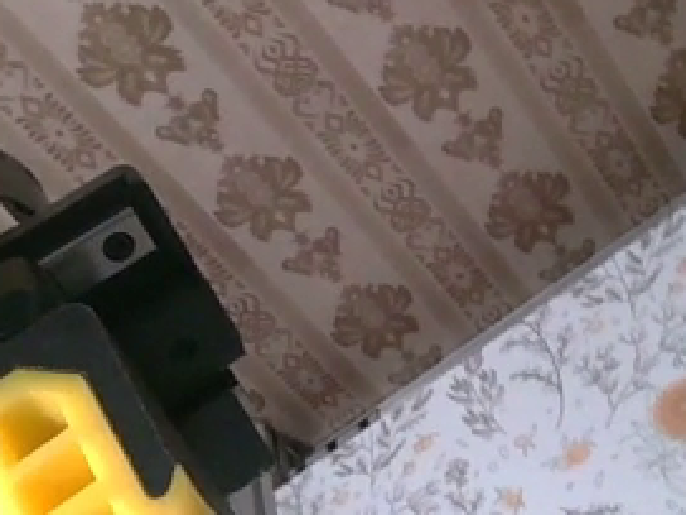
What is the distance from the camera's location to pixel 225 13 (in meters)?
0.617

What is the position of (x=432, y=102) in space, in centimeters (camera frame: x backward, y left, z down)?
(-67.0, -6.1, -10.5)

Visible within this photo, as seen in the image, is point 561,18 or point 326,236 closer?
point 561,18

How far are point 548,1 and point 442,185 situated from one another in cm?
14.5

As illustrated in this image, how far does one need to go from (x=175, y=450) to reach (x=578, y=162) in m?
0.611

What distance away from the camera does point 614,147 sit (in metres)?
0.710

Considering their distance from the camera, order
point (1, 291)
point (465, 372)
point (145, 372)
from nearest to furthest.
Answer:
point (1, 291) < point (145, 372) < point (465, 372)

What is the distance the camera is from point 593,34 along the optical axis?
26.15 inches

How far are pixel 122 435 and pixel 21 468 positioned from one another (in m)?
0.015

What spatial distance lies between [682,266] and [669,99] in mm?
143

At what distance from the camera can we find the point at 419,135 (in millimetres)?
681

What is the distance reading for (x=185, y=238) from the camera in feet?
2.268

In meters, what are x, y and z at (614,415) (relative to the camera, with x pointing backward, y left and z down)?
(-0.571, -0.157, 0.091)

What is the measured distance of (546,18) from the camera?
653mm

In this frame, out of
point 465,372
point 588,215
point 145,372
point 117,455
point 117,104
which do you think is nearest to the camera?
point 117,455

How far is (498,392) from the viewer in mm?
642

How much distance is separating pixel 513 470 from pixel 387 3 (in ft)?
0.988

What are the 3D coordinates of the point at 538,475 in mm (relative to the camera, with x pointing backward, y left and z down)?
(-575, -114, 127)

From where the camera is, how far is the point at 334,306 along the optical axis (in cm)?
74.0

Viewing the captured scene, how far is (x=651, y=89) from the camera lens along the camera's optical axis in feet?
2.268

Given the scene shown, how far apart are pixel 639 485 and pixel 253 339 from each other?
0.317 meters

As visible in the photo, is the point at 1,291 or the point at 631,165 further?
the point at 631,165
